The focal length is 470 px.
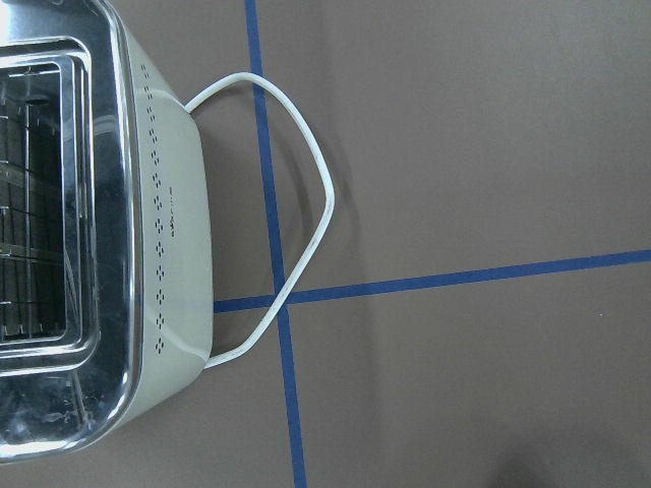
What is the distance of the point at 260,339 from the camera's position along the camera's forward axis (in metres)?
0.400

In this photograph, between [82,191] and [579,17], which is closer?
[82,191]

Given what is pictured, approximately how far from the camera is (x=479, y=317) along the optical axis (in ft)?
1.319

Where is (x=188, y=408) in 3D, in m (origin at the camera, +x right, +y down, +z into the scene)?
(-0.114, 0.135, 0.393)

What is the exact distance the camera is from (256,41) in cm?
43.2

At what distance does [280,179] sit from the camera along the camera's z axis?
417 mm

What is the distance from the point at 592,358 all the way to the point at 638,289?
0.073 metres

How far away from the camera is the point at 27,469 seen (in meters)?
0.389

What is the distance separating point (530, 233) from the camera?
0.410 m

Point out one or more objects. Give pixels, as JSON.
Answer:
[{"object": "white cord", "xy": [330, 197]}]

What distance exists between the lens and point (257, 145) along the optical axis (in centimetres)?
42.1

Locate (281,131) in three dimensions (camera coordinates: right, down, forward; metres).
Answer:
(-0.040, -0.102, 0.422)

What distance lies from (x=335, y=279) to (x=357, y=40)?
0.219 metres

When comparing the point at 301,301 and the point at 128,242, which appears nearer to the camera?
the point at 128,242

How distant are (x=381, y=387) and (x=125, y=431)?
216mm

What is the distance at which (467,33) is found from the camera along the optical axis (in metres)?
0.432

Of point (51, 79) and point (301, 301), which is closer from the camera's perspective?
point (51, 79)

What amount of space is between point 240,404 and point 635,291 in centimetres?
34.9
